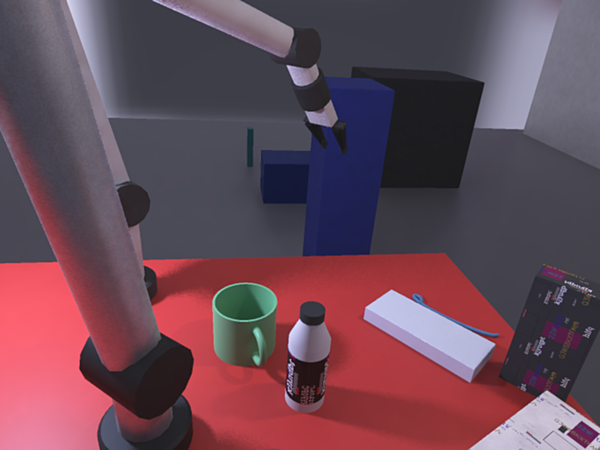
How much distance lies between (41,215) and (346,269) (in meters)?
0.619

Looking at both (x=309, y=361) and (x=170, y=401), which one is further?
(x=309, y=361)

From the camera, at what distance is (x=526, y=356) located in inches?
22.82

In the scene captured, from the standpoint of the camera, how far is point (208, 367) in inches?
23.59

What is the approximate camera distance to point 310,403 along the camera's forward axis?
1.755 ft

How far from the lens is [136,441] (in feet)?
1.485

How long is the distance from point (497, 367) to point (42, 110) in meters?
0.651

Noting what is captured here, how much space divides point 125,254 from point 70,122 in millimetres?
116

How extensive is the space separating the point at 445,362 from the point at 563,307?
17.9 cm

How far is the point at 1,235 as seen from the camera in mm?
2180

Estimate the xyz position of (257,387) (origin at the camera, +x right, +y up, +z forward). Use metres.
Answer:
(-0.057, -0.218, 0.574)

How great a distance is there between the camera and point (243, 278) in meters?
0.803

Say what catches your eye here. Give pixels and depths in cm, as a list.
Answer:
- mug [244, 334]: 58.0 cm
- box [553, 334]: 54.7 cm
- bottle [307, 359]: 50.2 cm

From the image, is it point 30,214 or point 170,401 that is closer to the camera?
point 170,401

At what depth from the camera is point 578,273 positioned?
221.0 centimetres

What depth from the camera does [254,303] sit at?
0.664m

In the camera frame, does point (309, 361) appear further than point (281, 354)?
No

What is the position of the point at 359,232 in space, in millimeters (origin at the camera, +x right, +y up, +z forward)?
(239, -32, 1714)
